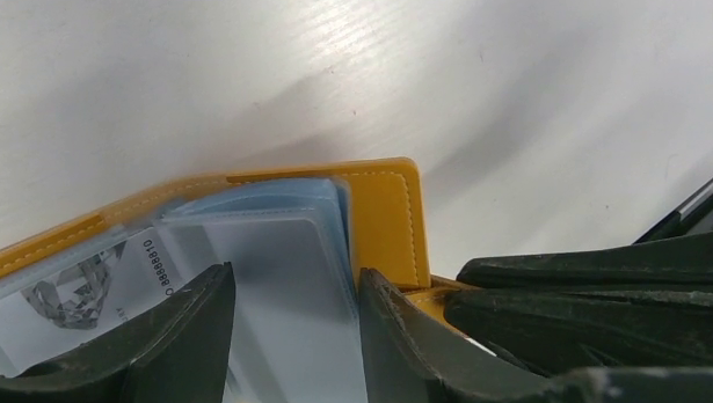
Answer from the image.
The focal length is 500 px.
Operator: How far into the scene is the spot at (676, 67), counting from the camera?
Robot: 317 mm.
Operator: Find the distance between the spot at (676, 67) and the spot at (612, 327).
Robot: 254 mm.
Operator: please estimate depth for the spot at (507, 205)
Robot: 265 mm.
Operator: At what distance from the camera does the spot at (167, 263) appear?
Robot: 150 mm.
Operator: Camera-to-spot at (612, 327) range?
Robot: 126 mm.
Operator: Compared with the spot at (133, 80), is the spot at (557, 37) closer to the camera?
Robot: Nope.
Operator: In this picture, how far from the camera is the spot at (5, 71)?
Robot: 122 mm.
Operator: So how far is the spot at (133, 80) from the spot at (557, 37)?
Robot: 192 mm.
